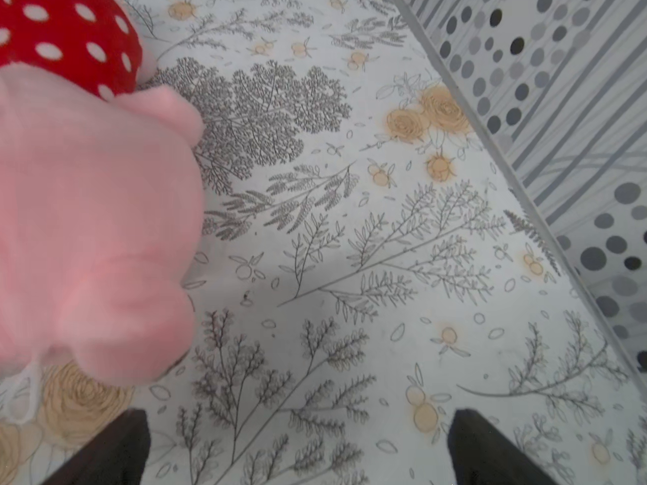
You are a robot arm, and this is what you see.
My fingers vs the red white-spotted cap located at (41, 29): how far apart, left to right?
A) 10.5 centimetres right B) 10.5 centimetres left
B
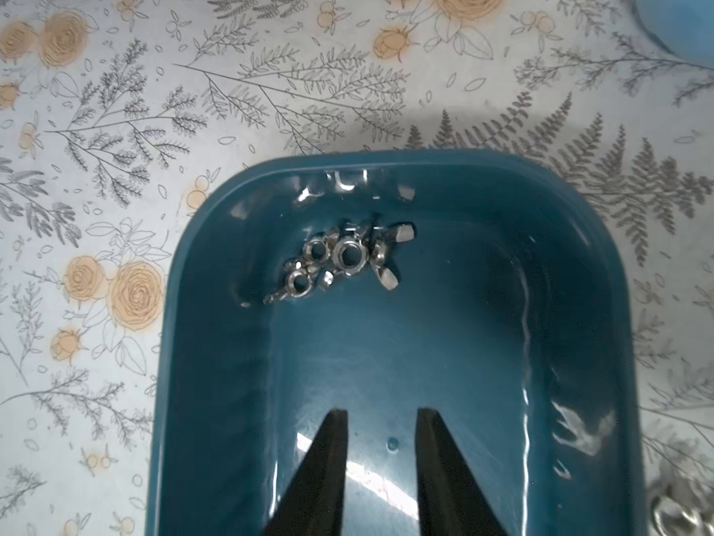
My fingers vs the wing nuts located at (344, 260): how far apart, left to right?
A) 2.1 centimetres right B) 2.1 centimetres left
B
